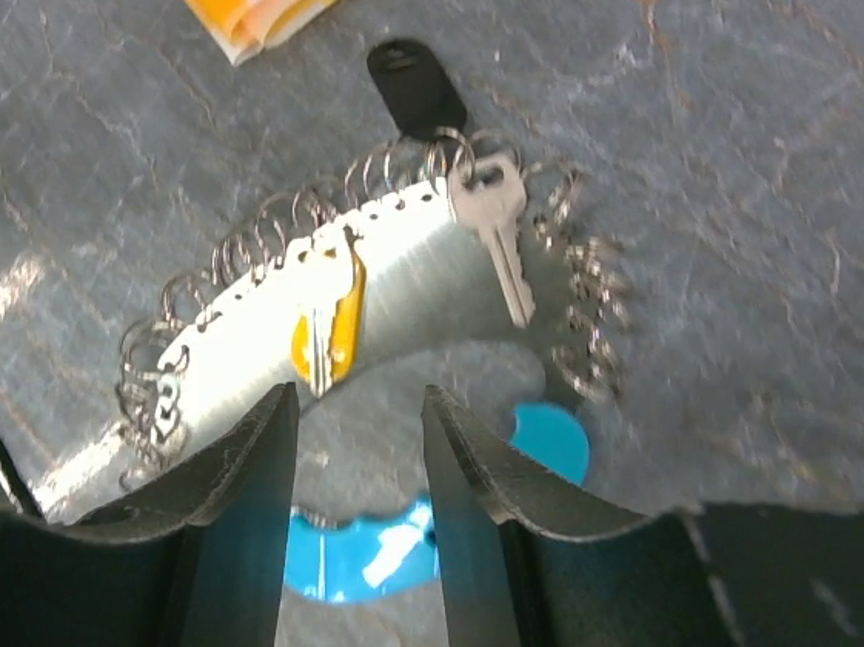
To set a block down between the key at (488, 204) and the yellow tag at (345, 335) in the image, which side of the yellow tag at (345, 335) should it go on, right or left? Right.
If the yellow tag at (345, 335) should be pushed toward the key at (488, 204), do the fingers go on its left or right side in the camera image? Left.
